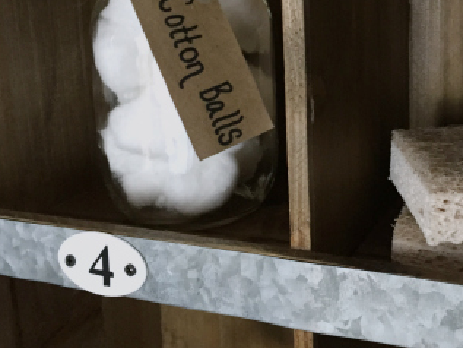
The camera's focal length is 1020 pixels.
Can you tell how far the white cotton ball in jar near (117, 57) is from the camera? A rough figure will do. 413 mm
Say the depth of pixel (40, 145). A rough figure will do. 462 mm
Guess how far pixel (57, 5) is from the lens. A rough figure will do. 469 mm
